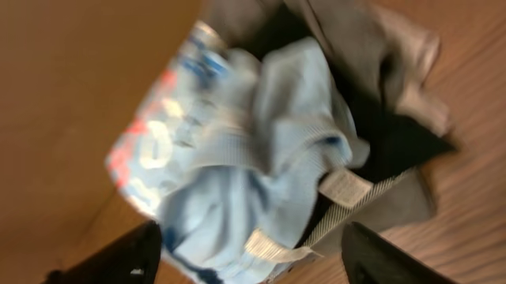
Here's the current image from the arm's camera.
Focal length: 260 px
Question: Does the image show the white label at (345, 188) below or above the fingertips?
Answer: above

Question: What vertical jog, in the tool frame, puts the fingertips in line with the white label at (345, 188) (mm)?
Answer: down by 36 millimetres

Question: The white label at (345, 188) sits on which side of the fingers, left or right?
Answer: right

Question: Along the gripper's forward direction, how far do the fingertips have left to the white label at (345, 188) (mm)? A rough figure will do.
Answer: 82 millimetres

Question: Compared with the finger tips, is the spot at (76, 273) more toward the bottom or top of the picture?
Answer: bottom

